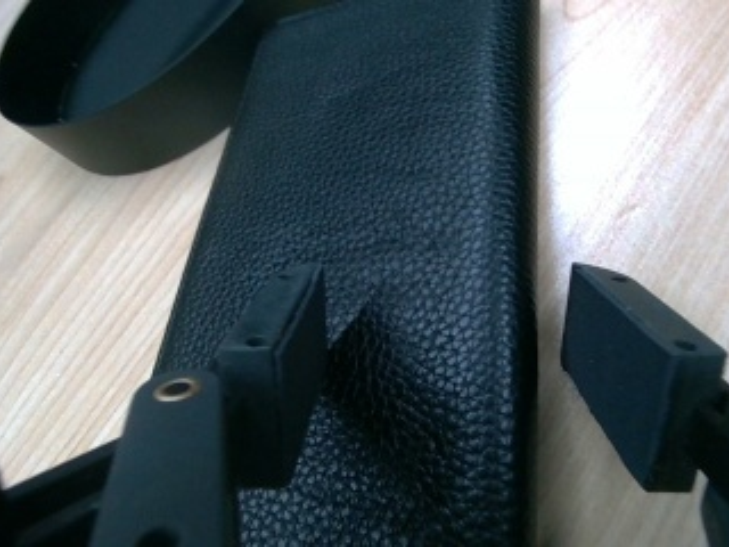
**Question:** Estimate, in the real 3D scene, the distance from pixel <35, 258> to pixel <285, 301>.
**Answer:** 7.0 in

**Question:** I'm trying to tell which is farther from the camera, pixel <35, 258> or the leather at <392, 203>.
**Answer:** Pixel <35, 258>

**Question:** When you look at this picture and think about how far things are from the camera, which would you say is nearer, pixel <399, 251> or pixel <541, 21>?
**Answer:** Pixel <399, 251>

